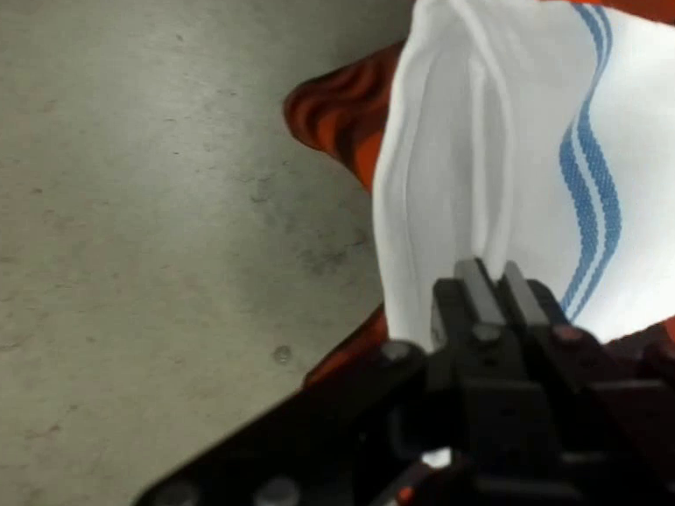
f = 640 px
From pixel (137, 46), how far is pixel (134, 397)?
[1] 619 mm
[2] 1206 mm
[1]
Range to pixel (63, 474)?
[1] 2716 mm
[2] 1834 mm
[3] 1239 mm
[4] 4021 mm
[3]
What's the distance from my viewpoint to pixel (183, 297)?
[1] 547 mm
[2] 1155 mm
[2]
200 mm: is pixel (618, 411) farther than that from the camera?
[1] Yes
[2] No
[2]
how far is pixel (183, 297) from pixel (618, 411) in real life
[1] 2145 mm
[2] 569 mm
[3] 4167 mm
[4] 1105 mm
[4]
